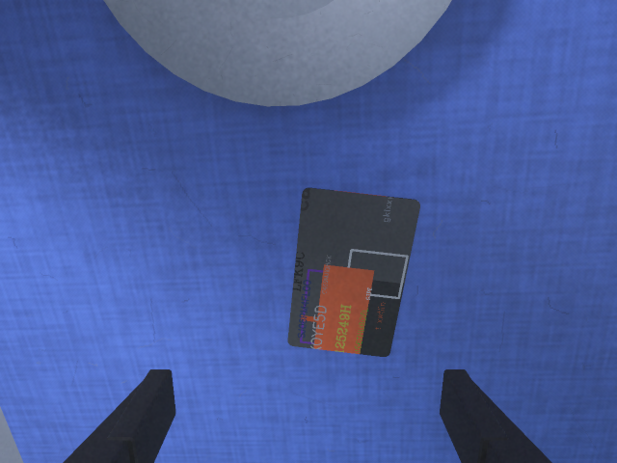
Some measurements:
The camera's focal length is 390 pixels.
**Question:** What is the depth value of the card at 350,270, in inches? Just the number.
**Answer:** 7.5

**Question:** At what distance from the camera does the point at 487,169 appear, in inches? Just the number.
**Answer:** 6.8

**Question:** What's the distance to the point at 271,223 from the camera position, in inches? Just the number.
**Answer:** 7.3

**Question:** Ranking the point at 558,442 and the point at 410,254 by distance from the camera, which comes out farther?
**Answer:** point at 558,442

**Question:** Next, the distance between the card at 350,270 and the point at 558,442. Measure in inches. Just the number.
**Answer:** 6.2

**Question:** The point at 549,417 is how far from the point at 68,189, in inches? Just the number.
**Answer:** 10.8

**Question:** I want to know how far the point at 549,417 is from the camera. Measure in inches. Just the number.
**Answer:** 8.5

